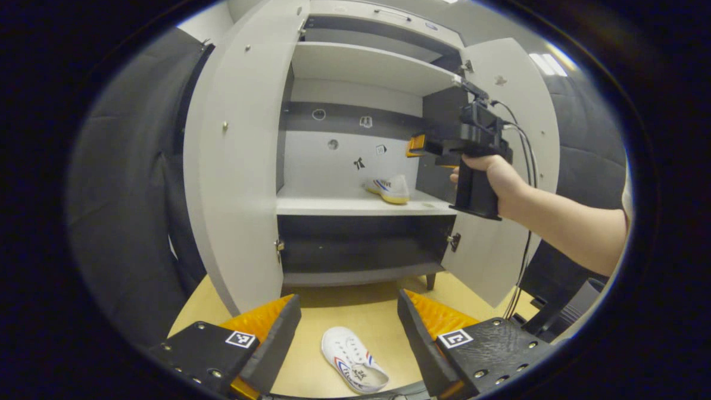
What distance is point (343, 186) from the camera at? around 721 millimeters
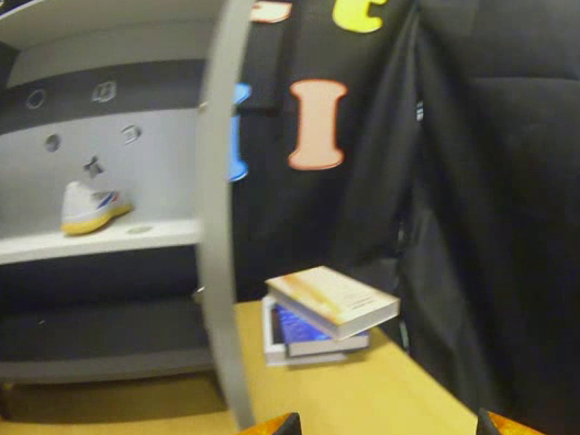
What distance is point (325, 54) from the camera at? around 928 millimeters
